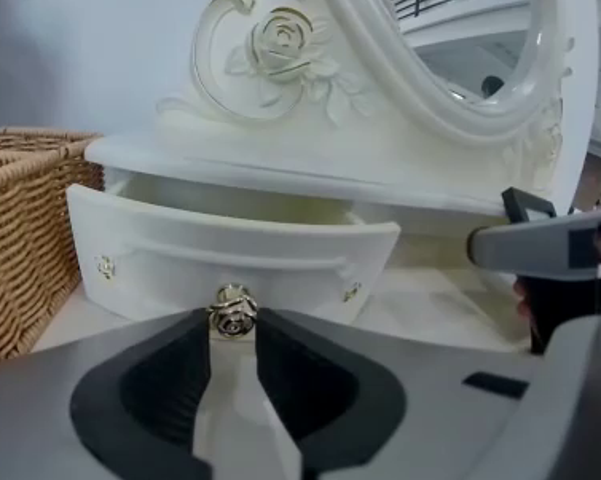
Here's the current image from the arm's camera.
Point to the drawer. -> [228, 243]
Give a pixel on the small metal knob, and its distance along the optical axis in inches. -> [231, 313], 4.3 inches
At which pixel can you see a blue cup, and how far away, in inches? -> No blue cup in view, so I can't say.
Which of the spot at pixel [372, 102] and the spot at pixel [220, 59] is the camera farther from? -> It would be the spot at pixel [372, 102].
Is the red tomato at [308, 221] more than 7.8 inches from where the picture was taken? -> I can't find the red tomato in this picture.
